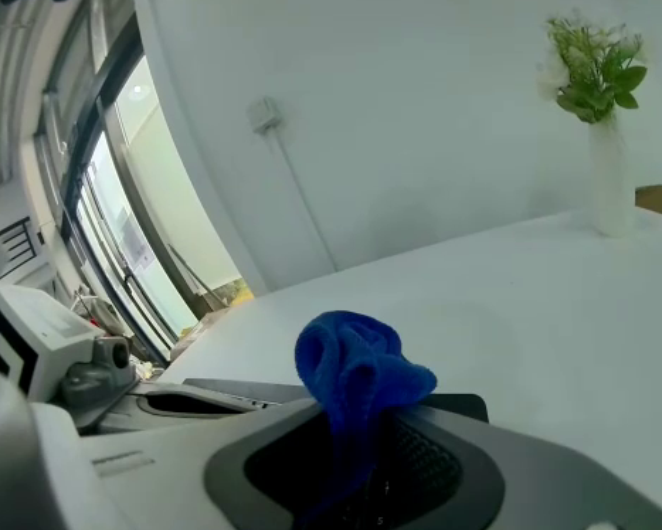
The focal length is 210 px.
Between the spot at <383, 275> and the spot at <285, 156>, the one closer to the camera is the spot at <383, 275>.
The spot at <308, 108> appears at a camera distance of five hundred fifty-one millimetres.
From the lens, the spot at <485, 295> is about two hundred eighteen millimetres away.
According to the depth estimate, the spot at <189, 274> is one thousand five hundred two millimetres from the camera.
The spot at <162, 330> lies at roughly one thousand nine hundred forty-three millimetres from the camera.
